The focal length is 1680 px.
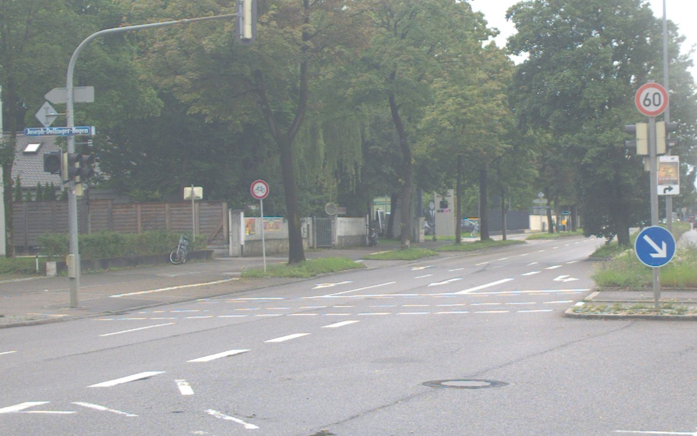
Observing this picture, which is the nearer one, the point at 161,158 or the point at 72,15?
the point at 72,15

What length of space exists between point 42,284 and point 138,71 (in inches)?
700

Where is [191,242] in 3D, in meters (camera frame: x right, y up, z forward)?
(-5.82, -0.90, 62.37)

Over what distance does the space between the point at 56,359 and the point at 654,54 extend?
4379 cm

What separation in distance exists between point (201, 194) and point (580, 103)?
1487 centimetres

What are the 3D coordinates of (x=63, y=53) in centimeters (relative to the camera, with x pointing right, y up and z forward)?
(-903, 517, 5335)

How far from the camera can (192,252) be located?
60.0 meters

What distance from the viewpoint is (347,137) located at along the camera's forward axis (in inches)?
3030

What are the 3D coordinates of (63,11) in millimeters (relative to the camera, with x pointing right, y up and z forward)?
(-9793, 7050, 57845)

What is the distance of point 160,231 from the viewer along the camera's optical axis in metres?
58.1

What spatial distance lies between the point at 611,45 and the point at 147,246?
58.7ft

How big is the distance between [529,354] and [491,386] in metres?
3.40

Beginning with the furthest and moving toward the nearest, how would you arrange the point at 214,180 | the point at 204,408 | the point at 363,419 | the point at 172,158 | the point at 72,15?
the point at 214,180
the point at 172,158
the point at 72,15
the point at 204,408
the point at 363,419

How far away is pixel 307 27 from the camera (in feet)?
175

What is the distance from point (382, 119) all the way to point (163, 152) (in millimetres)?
12928

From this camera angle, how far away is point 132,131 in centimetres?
7142

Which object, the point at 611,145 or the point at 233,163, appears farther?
the point at 233,163

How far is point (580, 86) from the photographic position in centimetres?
5989

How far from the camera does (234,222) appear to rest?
229 feet

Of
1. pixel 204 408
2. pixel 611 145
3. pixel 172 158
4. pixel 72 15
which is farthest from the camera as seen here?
pixel 172 158

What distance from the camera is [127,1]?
58268mm

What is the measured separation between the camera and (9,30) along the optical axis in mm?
50735

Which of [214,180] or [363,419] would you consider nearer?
[363,419]
